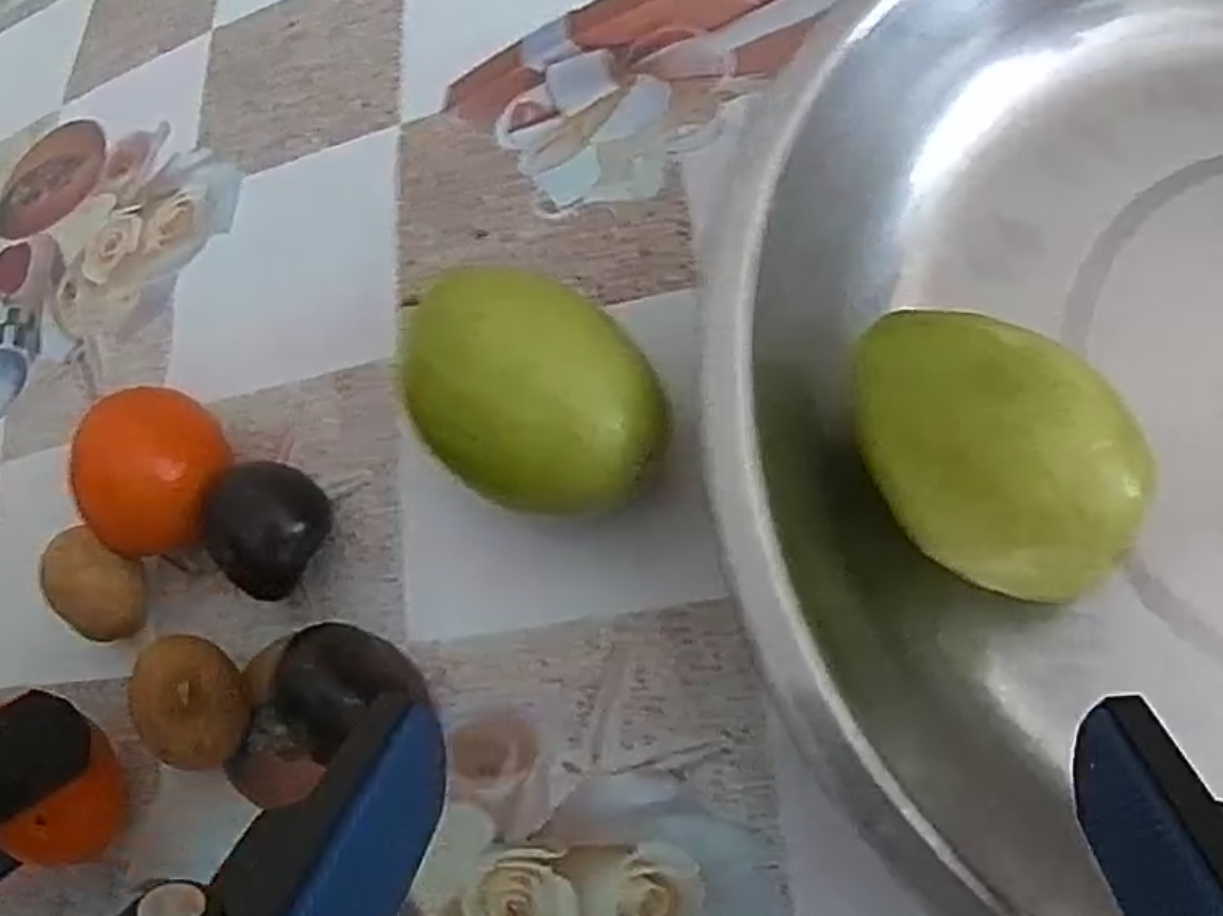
A hand reaching in from which edge of the photo is more likely to knock the green mango, left or right?
Answer: right
If I flick the green mango sideways toward whichever left-or-right border of the image is closest, does it go left or right?
Answer: right
